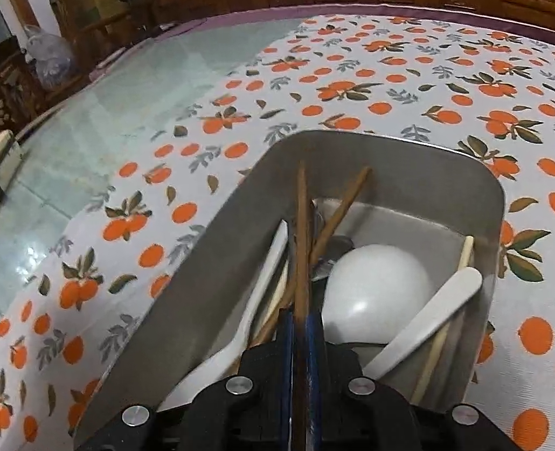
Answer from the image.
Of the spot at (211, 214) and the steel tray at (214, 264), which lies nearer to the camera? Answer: the steel tray at (214, 264)
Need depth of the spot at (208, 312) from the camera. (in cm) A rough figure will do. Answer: 16 cm
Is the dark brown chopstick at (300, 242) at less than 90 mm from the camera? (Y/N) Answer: N
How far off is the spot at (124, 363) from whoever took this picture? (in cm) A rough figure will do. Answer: 12 cm
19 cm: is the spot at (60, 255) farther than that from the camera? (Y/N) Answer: Y
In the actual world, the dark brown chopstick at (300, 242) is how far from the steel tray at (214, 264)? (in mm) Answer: 44 mm
